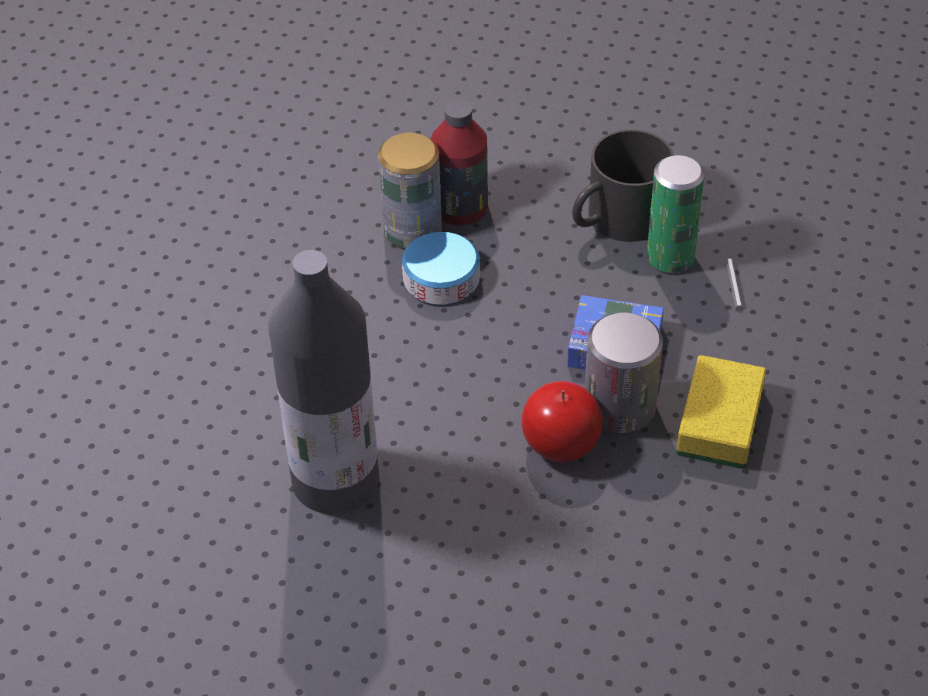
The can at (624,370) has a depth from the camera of 1.70m.
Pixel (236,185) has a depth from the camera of 2.03m.
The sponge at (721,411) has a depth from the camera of 1.75m.
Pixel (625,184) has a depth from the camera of 1.89m.
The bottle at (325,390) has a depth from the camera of 1.57m.
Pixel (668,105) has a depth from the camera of 2.11m.
